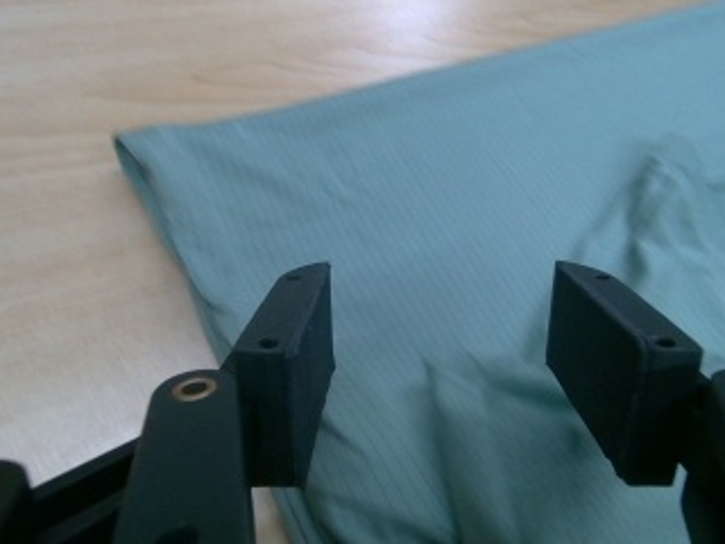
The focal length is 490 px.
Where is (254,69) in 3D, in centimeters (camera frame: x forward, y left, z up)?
(17.7, 3.8, 7.3)

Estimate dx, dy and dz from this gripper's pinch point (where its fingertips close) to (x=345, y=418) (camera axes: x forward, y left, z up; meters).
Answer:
(-0.003, 0.020, -0.026)

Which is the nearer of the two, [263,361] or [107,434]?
[263,361]

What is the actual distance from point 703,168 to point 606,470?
0.142 metres

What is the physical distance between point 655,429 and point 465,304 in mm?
78

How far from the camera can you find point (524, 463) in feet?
0.355

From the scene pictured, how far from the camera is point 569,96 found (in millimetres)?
195

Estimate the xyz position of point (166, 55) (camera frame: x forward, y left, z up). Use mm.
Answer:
(174, 68, 76)

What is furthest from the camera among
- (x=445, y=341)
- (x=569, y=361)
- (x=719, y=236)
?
(x=719, y=236)

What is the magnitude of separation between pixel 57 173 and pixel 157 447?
0.123 meters

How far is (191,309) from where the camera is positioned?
0.136 metres

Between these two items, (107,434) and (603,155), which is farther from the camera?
(603,155)

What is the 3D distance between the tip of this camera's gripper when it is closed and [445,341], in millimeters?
33

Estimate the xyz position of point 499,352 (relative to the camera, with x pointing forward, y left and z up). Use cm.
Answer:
(13.7, -3.9, -2.3)

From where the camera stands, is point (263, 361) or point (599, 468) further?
point (599, 468)

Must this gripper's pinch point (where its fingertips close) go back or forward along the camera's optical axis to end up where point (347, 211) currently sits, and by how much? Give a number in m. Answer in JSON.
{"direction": "forward", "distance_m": 0.044}

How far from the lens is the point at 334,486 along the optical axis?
0.097 meters

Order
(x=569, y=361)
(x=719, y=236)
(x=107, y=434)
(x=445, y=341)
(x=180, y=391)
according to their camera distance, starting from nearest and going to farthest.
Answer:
1. (x=180, y=391)
2. (x=569, y=361)
3. (x=107, y=434)
4. (x=445, y=341)
5. (x=719, y=236)

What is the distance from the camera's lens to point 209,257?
0.469 feet

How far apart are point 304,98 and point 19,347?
4.50 inches

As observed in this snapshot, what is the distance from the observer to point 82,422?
12.0 centimetres

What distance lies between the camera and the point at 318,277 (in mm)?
96

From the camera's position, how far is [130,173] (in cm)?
15.1

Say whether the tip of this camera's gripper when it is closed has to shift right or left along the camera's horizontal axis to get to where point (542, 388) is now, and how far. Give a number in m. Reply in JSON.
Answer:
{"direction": "right", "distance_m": 0.029}

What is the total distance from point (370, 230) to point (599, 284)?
79mm

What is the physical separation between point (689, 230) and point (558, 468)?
116mm

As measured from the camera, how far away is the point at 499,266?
0.155 m
